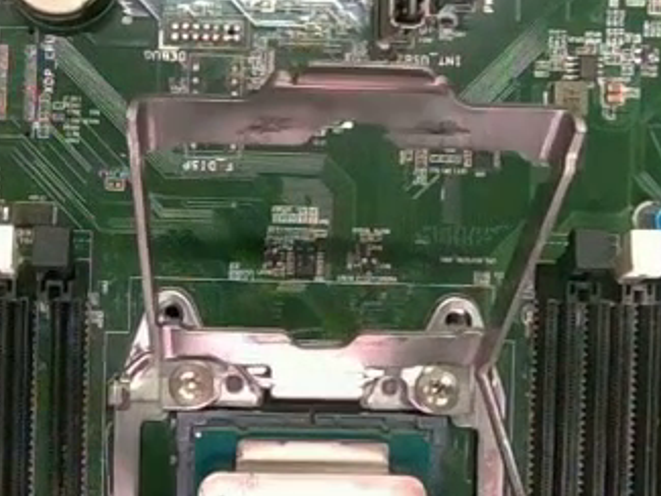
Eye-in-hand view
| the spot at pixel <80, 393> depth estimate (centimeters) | 15.2 |
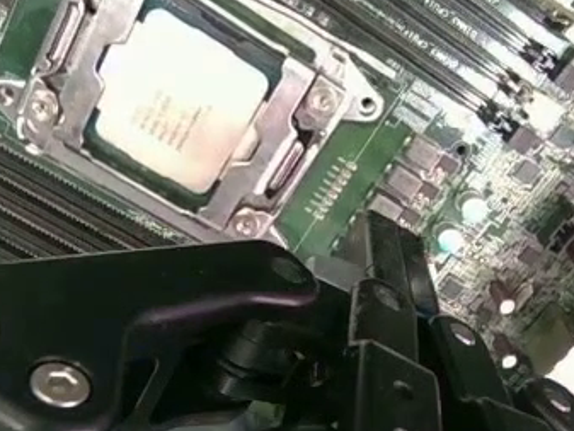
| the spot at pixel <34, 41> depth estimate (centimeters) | 21.2 |
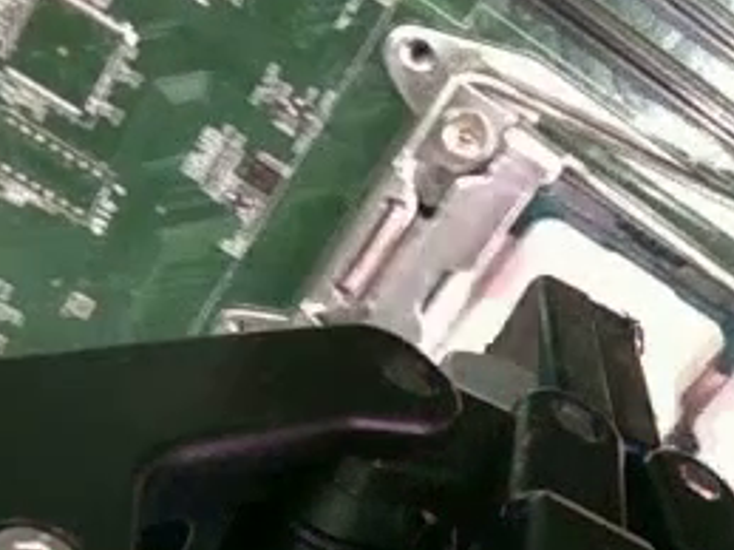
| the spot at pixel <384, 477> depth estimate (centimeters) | 10.5 |
